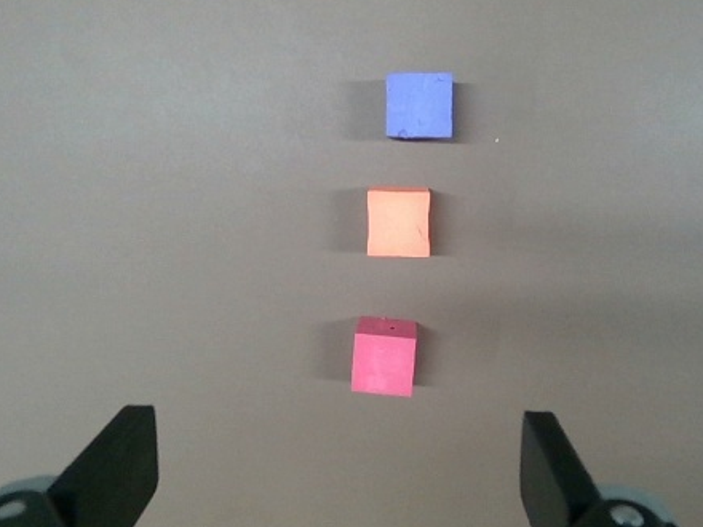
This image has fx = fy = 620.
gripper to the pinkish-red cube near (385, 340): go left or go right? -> Right.
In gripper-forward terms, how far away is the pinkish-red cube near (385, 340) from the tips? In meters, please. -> About 0.429 m.
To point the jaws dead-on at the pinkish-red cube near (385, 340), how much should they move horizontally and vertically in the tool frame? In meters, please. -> Right by 0.016 m; down by 0.100 m.
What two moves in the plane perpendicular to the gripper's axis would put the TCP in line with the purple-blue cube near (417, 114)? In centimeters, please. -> Right by 4.6 cm; up by 11.7 cm.
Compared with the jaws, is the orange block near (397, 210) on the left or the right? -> Right.
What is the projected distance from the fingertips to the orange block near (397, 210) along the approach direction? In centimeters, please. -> About 42.4 cm.
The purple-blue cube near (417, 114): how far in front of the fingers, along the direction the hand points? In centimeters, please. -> About 42.4 cm.
